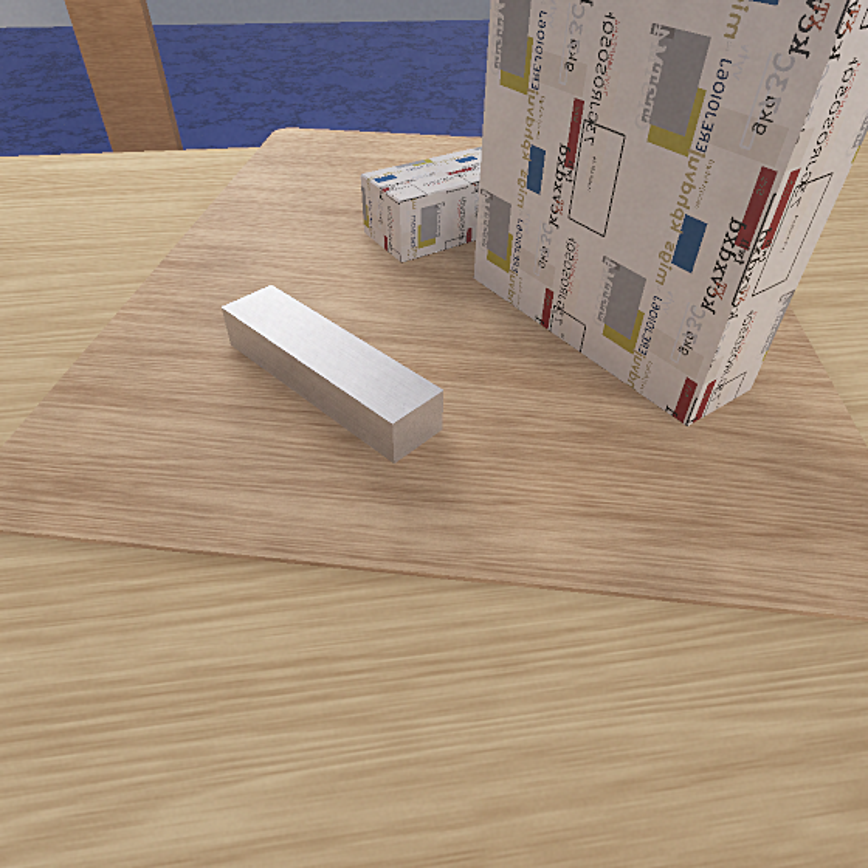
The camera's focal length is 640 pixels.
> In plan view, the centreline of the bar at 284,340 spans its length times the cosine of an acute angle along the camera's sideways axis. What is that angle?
44°.
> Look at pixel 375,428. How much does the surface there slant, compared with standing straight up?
0°.
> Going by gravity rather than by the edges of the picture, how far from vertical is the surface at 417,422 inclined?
0°.
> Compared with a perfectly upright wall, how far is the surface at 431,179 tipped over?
90°.
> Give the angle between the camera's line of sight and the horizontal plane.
43°.
